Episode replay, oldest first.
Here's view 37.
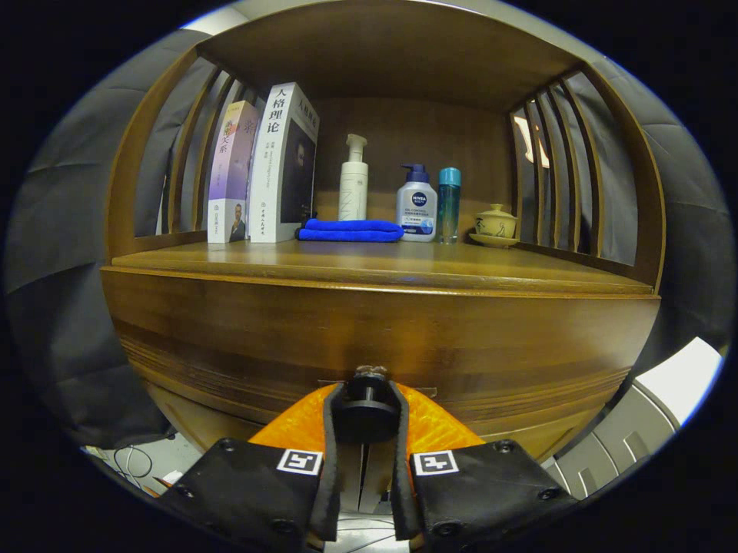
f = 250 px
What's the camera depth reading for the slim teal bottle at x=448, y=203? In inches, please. I'd estimate 14.5 in.
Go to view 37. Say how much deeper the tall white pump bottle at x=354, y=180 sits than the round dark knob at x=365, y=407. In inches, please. The tall white pump bottle at x=354, y=180 is 10.1 in farther back.
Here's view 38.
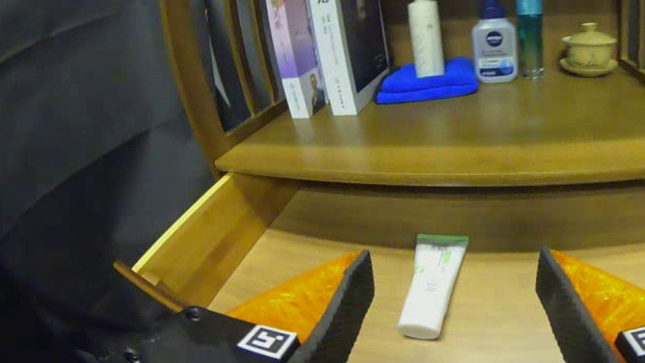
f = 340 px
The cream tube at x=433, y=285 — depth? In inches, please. The depth is 10.8 in.
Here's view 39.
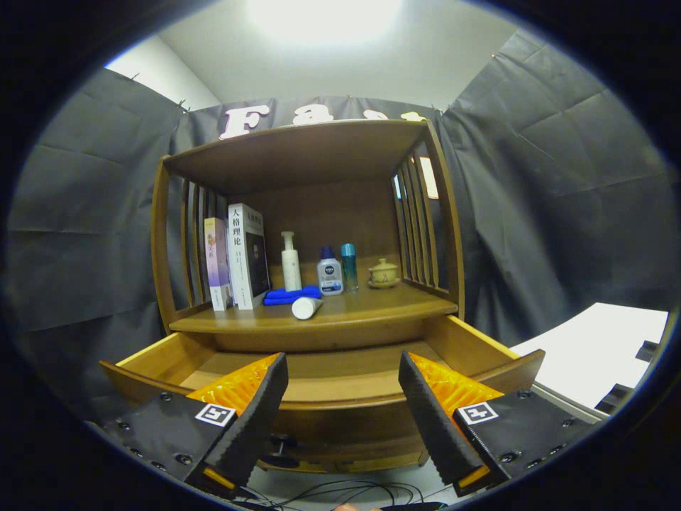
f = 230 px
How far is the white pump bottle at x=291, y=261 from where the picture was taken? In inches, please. I'd estimate 23.0 in.
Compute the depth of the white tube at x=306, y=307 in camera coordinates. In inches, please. Somewhere near 14.3 in.
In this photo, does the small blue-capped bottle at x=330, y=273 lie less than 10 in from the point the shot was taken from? No
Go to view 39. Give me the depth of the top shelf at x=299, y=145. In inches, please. Estimated at 16.5 in.
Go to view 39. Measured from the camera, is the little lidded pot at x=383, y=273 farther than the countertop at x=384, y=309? Yes
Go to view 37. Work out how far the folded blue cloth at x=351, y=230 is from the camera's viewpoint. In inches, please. It's about 12.6 in away.
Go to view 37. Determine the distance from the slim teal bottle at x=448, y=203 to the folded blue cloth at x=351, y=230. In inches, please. 6.6 in or so.
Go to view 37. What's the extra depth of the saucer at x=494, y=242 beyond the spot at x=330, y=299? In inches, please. I'd say 9.6 in.
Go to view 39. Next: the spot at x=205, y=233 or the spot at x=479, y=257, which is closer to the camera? The spot at x=205, y=233, it seems.
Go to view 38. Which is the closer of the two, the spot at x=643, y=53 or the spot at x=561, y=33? the spot at x=643, y=53
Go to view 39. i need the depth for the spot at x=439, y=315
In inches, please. That's 14.8 in.
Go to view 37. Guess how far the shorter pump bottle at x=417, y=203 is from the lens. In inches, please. The depth is 14.0 in.
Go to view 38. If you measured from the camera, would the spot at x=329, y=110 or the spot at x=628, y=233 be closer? The closer one is the spot at x=628, y=233.
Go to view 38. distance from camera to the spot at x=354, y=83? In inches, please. 16.1 in, roughly.
